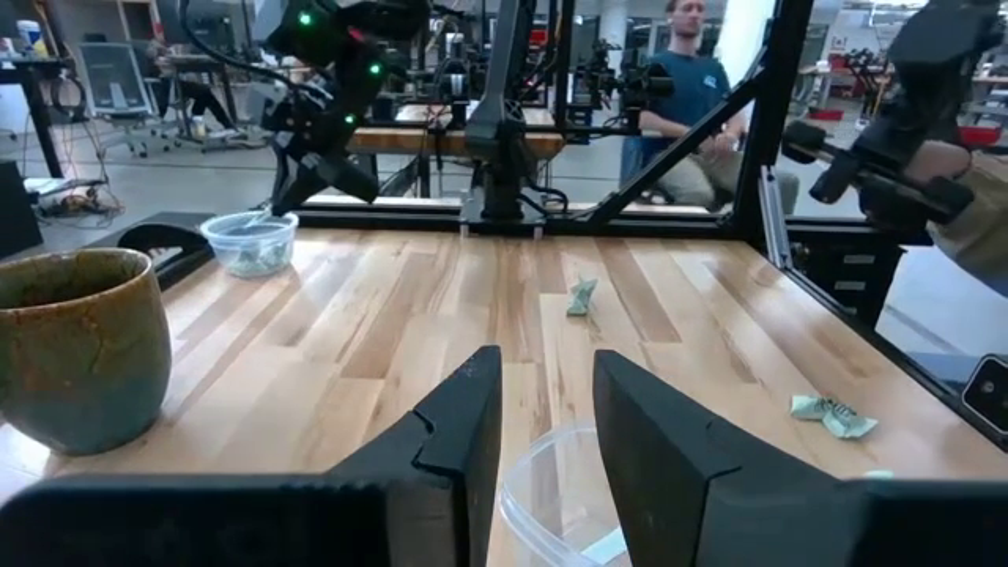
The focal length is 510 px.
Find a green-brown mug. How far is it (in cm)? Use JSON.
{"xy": [85, 344], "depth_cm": 28.7}
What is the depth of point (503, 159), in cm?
71.3
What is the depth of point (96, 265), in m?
0.346
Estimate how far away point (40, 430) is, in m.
0.304
